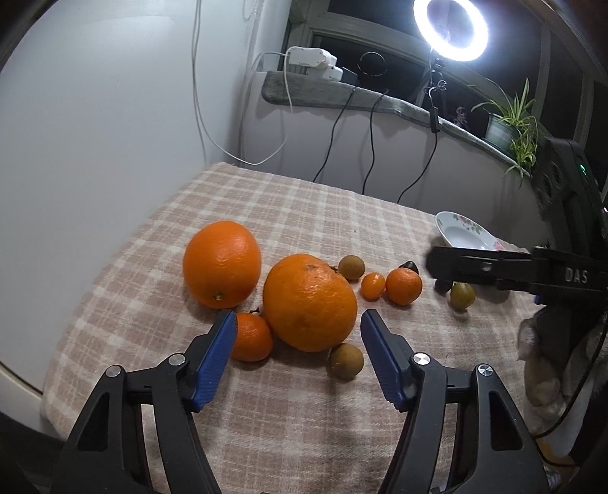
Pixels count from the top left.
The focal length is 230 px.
narrower than 0.04 metres, the large orange at (309, 301)? Write 1 for yes and 0 for no. Answer: 0
closer to camera: the large orange at (309, 301) or the white dish at (461, 232)? Answer: the large orange
